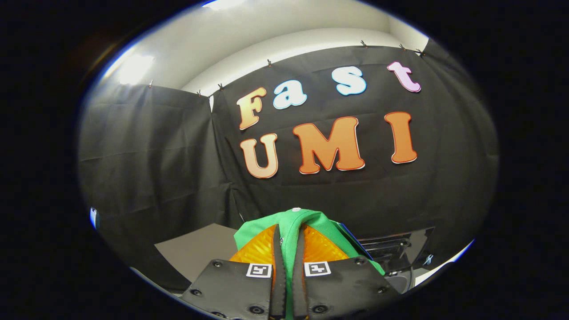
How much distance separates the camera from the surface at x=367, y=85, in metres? 0.745 metres
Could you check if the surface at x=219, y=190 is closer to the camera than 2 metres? yes
